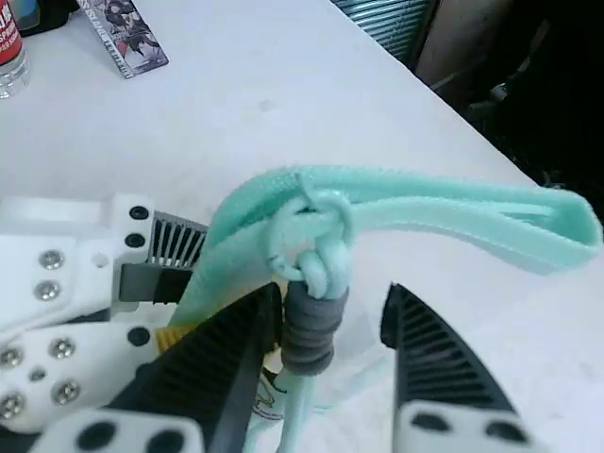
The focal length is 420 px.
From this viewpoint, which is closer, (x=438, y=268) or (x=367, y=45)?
(x=438, y=268)

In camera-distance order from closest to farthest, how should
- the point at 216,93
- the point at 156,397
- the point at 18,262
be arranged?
1. the point at 156,397
2. the point at 18,262
3. the point at 216,93

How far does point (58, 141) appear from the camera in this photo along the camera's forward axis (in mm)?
362

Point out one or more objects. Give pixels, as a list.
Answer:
- mint slider ring [306, 237]

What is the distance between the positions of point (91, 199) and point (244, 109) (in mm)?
170

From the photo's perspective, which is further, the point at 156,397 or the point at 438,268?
the point at 438,268

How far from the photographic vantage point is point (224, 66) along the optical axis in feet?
1.501

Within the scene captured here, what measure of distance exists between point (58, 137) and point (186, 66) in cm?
14.9

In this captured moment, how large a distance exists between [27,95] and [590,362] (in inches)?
20.83

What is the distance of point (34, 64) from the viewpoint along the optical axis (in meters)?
0.404

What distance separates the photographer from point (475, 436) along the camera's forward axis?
73 millimetres

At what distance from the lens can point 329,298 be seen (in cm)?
11.9

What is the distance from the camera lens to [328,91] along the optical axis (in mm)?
468

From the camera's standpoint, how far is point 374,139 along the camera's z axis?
0.438 metres

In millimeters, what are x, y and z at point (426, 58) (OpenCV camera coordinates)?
(345, -506, 1287)

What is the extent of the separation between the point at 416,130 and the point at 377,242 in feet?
0.526

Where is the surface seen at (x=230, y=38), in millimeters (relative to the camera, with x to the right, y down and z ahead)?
(-92, -215, 487)

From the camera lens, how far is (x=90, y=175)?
350mm
